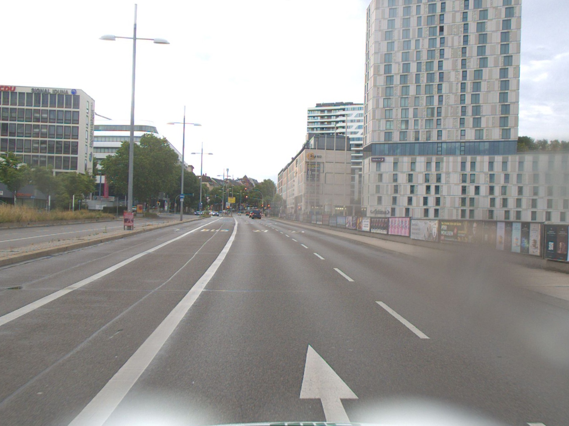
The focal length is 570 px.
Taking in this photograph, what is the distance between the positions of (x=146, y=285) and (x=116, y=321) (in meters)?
3.86

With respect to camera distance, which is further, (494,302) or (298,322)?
(494,302)

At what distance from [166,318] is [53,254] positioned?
12.3 metres

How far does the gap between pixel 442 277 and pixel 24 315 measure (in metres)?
9.42

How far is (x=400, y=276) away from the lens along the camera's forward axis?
46.1 ft

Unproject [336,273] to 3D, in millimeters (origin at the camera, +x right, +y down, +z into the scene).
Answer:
(1348, 1479, 14830)

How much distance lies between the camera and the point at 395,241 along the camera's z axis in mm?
27441

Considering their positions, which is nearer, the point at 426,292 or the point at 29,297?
the point at 29,297

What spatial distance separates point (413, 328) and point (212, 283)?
558 centimetres

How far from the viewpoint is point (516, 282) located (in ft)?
39.2

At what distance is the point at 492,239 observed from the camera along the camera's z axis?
18.6 meters

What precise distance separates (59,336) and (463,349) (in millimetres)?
4852

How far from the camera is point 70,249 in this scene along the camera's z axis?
21797mm

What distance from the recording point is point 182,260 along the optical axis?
1756 cm

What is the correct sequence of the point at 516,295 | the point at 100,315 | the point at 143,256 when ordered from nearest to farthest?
the point at 100,315
the point at 516,295
the point at 143,256

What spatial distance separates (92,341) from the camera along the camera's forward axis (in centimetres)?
679

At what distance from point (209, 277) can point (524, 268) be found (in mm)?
7850

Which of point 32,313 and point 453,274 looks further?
point 453,274

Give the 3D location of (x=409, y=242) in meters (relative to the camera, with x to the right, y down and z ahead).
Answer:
(5.96, 1.34, 27.39)

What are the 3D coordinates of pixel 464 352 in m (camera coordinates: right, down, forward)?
(1.98, 1.47, 6.34)

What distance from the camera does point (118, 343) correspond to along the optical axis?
6.72m

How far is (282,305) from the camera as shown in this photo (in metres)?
9.36

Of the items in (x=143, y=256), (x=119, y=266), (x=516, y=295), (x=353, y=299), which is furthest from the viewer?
(x=143, y=256)
